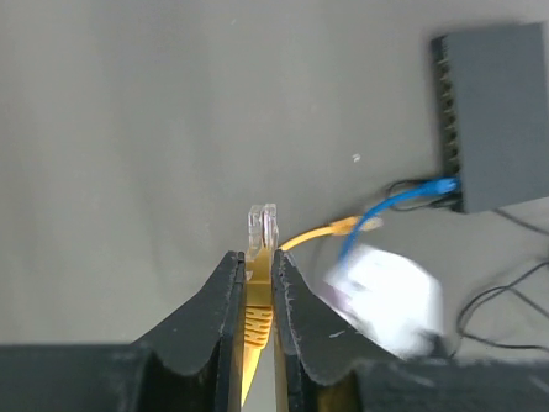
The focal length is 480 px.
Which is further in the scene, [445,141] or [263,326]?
[445,141]

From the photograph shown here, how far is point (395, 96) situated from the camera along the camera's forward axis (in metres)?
0.44

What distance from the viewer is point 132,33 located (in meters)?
0.38

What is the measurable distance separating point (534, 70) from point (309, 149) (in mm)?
218

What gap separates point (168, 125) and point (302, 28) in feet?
0.46

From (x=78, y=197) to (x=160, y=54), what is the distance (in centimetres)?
13.4

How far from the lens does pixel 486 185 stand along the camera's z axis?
1.440ft

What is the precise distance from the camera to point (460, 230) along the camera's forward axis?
1.538ft

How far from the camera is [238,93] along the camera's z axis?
40.5cm

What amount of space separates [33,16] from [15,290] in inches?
8.58

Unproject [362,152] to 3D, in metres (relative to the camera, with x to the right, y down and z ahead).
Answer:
(0.078, -0.048, 0.436)

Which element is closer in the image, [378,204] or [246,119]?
[246,119]

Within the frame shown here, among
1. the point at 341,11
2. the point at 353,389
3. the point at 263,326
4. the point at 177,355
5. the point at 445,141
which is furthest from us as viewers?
the point at 445,141

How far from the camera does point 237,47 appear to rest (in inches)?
15.73

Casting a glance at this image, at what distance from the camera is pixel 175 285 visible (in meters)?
0.41

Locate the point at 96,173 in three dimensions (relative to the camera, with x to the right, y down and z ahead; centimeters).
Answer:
(-14.5, -2.7, 38.6)

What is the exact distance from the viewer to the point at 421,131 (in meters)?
0.45

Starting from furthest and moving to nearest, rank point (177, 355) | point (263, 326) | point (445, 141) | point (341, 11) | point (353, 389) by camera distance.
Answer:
1. point (445, 141)
2. point (341, 11)
3. point (263, 326)
4. point (177, 355)
5. point (353, 389)

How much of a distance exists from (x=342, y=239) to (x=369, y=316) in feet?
0.52

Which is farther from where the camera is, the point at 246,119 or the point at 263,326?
the point at 246,119

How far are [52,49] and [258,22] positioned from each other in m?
0.17

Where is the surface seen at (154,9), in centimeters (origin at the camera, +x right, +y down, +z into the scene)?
(-9.6, -15.8, 38.1)

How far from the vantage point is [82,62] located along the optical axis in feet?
1.23
